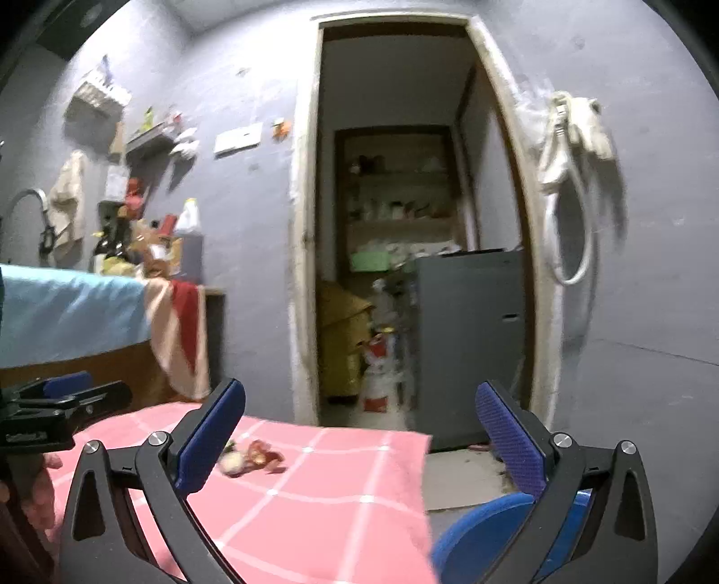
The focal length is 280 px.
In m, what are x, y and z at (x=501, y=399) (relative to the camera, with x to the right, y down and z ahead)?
(0.054, 0.038, 0.089)

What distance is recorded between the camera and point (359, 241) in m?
1.989

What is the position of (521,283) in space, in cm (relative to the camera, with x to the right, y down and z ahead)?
(69.8, -6.7, 102.6)

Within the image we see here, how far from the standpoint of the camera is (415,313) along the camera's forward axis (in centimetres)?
111.2

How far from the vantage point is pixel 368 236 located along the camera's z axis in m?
1.992

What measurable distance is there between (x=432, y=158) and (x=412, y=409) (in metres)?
1.814

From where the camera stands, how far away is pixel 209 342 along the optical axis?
2.473 feet

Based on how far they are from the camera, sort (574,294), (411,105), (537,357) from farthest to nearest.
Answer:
(411,105)
(537,357)
(574,294)

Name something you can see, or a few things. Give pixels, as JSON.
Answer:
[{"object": "blue bucket", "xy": [485, 534]}]

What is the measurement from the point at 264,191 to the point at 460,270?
77.0cm

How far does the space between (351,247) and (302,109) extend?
128.0 centimetres

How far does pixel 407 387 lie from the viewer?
137.7 centimetres

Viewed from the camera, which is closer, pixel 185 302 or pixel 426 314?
pixel 185 302

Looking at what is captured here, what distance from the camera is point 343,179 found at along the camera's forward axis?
6.476ft

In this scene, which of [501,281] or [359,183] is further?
[359,183]

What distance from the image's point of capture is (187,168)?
77.6 centimetres

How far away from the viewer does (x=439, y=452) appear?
1.064 m

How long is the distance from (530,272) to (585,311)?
0.217 m
